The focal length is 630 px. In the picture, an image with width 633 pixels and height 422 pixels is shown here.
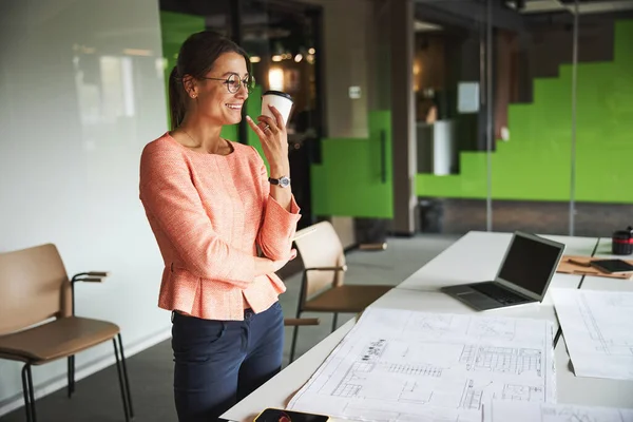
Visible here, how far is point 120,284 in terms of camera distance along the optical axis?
396 cm

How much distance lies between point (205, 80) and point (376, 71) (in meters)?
4.37

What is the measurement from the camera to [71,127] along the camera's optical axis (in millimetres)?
3602

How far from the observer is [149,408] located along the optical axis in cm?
327

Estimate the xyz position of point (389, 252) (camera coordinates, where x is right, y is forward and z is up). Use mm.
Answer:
(698, 6020, -397)

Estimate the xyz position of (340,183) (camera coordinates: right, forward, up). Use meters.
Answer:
(0.22, 5.85, 0.26)

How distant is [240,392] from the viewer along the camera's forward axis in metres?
1.78

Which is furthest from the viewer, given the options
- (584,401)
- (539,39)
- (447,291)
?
(539,39)

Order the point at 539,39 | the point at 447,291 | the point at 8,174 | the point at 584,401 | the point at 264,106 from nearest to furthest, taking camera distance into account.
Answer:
1. the point at 584,401
2. the point at 264,106
3. the point at 447,291
4. the point at 8,174
5. the point at 539,39

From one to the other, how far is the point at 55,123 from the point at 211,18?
161 cm

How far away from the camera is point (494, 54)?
5.45 metres

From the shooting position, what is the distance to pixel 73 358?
3.43m

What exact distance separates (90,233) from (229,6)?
2.11 m

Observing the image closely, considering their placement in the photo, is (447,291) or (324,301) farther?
(324,301)

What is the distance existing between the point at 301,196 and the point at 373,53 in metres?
1.48

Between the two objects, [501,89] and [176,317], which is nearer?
[176,317]

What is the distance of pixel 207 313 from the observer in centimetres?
159

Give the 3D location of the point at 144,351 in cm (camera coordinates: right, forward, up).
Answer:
(-111, 407, -91)

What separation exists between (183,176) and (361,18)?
460 centimetres

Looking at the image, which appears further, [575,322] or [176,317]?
[575,322]

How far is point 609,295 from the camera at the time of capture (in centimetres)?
231

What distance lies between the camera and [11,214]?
3.29 metres

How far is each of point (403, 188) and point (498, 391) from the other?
14.9ft
